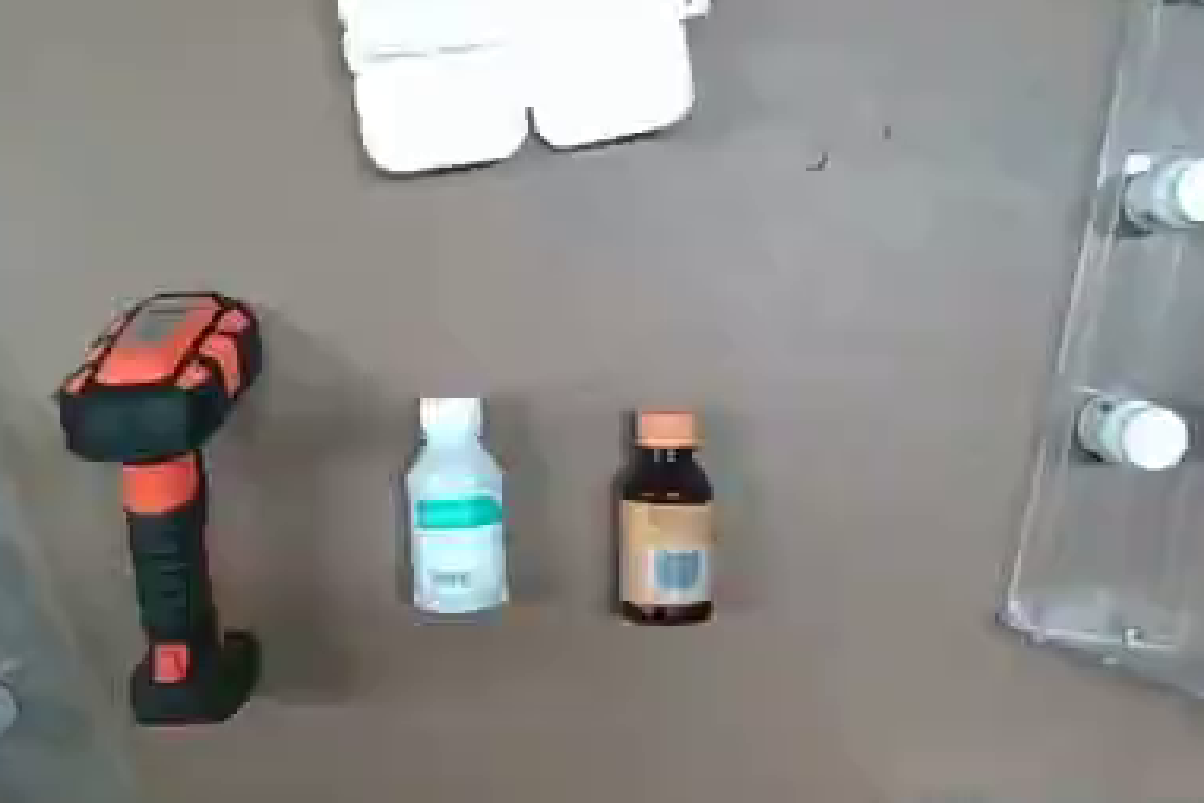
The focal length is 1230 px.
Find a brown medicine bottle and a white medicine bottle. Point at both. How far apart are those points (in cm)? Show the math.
Brown medicine bottle: pixel (665, 520), depth ≈ 56.2 cm
White medicine bottle: pixel (456, 507), depth ≈ 56.1 cm
Gap across the image ≈ 9.6 cm
Depth gap = 56.2 - 56.1 = 0.1 cm
Total distance = sqrt(gap across the image^2 + depth gap^2) = sqrt(9.6^2 + 0.1^2) = 9.6 cm
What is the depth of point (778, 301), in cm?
58.3
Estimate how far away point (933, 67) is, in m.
0.56
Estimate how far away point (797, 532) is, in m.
0.60
